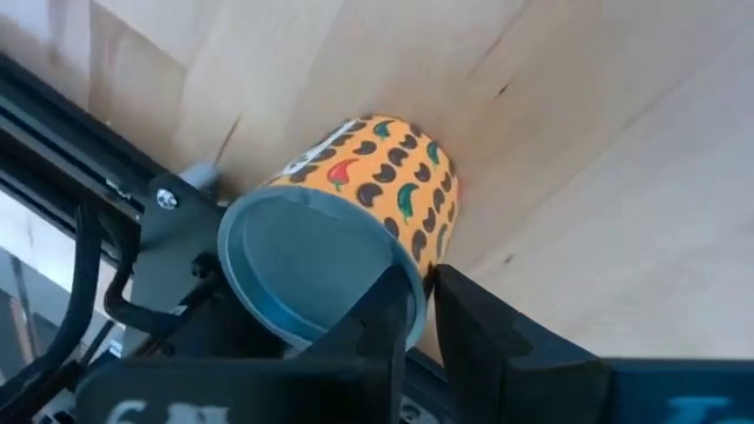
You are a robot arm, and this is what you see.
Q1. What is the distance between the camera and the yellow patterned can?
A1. 3.8 inches

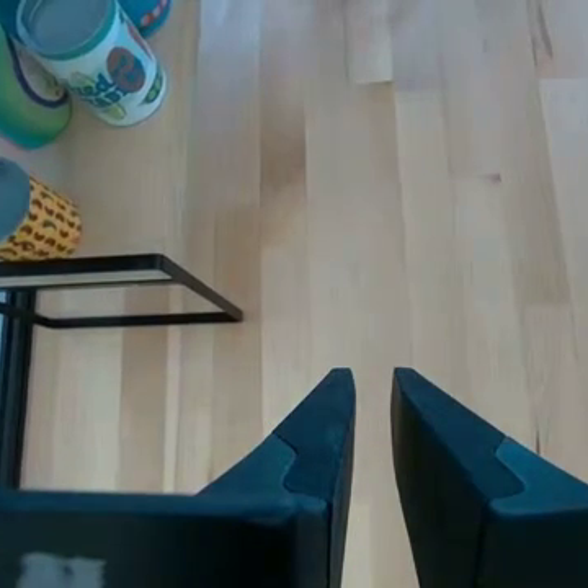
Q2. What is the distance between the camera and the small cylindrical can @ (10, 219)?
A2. 13.5 inches

